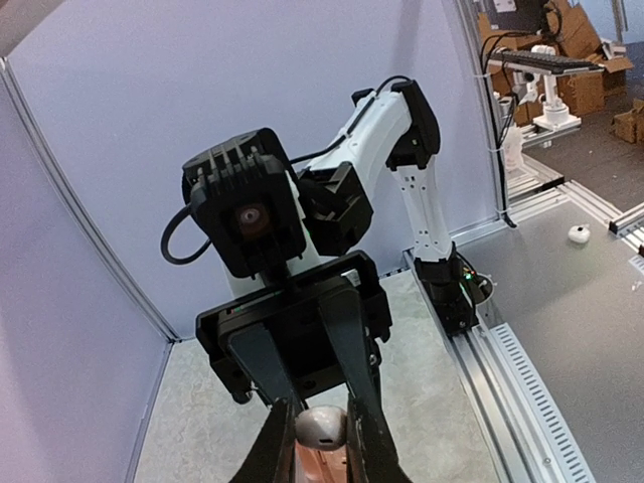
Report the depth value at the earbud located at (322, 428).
3.4 inches
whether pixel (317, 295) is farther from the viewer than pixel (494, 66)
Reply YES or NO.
NO
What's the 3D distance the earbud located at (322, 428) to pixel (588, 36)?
183.9 inches
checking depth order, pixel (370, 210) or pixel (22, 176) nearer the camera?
pixel (370, 210)
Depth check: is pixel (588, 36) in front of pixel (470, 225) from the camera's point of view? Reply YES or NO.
NO
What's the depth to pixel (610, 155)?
81.7 inches
